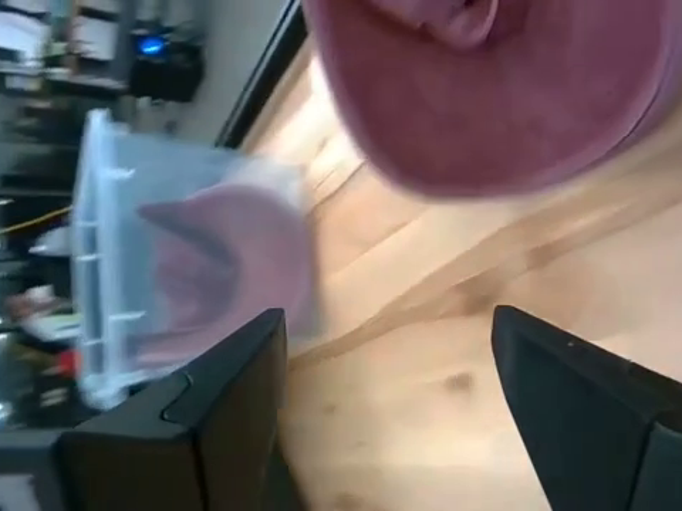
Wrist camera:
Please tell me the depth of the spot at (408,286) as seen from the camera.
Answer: 11.0 inches
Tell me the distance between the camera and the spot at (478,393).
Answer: 9.4 inches
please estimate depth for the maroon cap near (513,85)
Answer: 8.2 inches
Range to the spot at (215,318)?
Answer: 12.0 inches
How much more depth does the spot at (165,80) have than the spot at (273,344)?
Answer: 128.8 inches
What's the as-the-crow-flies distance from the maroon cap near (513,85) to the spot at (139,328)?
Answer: 9.3 inches
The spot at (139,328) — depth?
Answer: 10.6 inches
